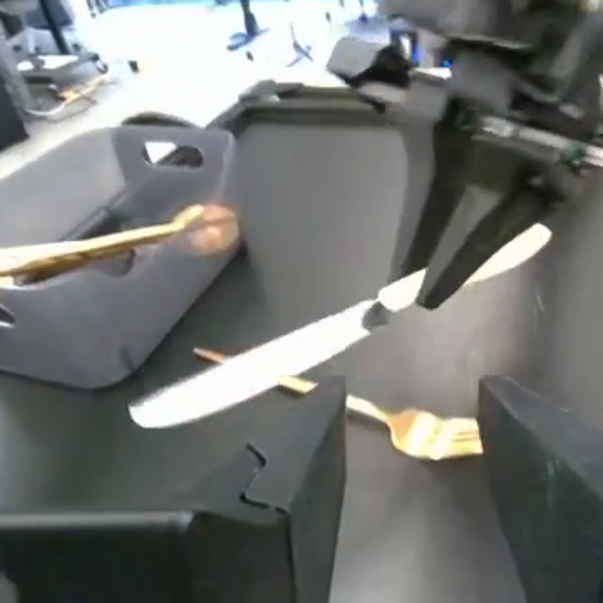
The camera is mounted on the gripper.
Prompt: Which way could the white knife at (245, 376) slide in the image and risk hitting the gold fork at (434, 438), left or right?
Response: right

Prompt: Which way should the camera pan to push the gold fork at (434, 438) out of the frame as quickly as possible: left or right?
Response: left

